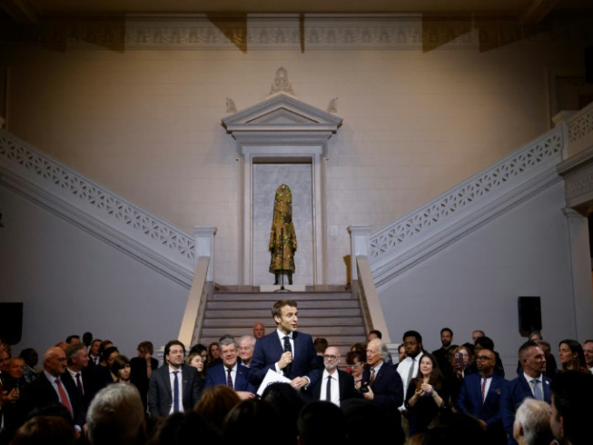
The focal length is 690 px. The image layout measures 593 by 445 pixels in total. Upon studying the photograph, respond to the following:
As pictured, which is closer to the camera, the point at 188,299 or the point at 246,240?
the point at 188,299

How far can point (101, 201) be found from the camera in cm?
1402

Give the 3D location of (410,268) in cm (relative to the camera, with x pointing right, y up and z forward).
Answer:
(223, -90, 1353)

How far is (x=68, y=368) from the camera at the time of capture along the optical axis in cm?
619

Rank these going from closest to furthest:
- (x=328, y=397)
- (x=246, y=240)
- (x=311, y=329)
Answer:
(x=328, y=397), (x=311, y=329), (x=246, y=240)

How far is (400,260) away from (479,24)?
23.3 feet

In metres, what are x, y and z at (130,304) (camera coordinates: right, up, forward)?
(-3.27, -1.62, 13.54)

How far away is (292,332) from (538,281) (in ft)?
30.3

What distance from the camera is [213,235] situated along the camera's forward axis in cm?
1402

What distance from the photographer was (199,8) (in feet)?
54.5

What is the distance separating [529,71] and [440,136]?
278cm

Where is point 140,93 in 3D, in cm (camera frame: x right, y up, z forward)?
(-377, 310, 1662)

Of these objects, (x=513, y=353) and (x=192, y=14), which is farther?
(x=192, y=14)

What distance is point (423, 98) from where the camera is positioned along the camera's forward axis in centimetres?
1673

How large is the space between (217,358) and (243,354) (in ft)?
8.07

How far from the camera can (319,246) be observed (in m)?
16.1

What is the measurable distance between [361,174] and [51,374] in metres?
11.6

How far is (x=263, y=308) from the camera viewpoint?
12.7 m

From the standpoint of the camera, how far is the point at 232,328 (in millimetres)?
11979

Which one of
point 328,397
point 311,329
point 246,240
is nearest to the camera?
point 328,397

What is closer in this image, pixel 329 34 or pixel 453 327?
pixel 453 327

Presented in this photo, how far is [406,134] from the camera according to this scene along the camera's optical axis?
16575 millimetres

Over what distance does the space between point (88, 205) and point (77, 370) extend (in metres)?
8.19
